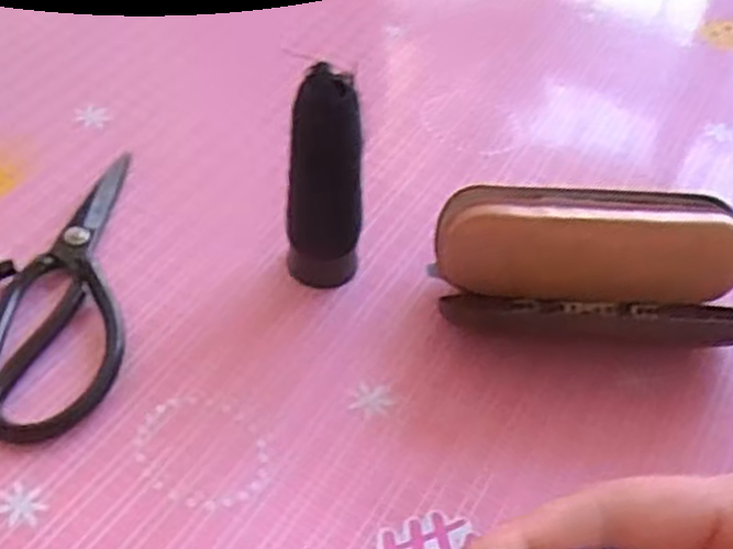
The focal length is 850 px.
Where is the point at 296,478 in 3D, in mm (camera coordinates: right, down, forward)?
(-32, 91, 377)

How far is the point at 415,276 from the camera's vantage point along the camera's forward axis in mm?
454

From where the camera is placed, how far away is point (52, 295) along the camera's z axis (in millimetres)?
428

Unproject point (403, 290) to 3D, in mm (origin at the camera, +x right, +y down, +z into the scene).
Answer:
(20, 8, 448)

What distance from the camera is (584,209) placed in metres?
0.435

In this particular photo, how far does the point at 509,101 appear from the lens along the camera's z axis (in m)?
0.575

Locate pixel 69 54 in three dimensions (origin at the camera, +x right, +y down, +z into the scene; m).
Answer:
(-0.202, -0.150, 0.566)

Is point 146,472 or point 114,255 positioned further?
point 114,255

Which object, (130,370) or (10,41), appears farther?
(10,41)

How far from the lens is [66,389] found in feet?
1.299

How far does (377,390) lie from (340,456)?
1.57 inches

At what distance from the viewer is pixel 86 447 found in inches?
14.91

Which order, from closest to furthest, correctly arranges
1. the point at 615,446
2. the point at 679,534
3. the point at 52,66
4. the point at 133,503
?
the point at 679,534 < the point at 133,503 < the point at 615,446 < the point at 52,66

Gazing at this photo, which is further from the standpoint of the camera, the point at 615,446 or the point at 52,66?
the point at 52,66

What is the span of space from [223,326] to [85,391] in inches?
2.97

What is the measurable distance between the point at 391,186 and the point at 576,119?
0.467 ft

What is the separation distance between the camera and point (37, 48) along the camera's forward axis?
0.568 metres

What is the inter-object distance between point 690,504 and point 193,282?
318mm

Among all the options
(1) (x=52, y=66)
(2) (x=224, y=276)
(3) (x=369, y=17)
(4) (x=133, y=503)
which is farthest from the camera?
(3) (x=369, y=17)

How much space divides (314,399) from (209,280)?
0.311 feet

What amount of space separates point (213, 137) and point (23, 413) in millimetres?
219

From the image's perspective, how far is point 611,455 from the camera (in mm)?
400

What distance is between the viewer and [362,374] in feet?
1.363
